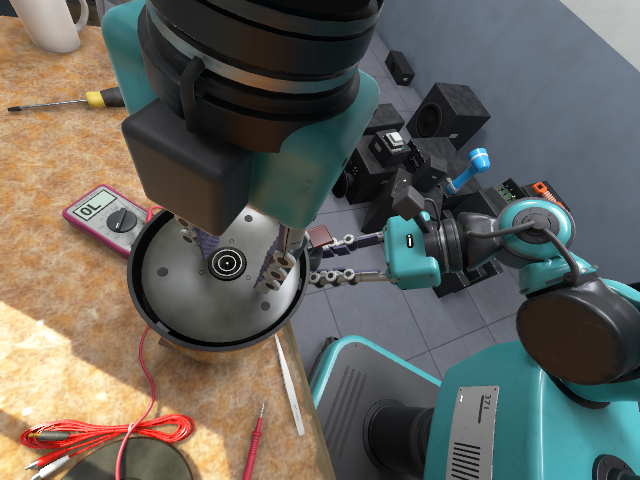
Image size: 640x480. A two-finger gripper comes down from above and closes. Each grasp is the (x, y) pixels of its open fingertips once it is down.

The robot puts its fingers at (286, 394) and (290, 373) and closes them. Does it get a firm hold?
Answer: No

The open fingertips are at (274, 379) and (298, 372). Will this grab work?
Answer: Yes

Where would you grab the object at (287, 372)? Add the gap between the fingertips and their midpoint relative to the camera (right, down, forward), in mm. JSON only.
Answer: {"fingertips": [[276, 385], [299, 376]], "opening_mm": 34, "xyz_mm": [-46, 200, 403]}

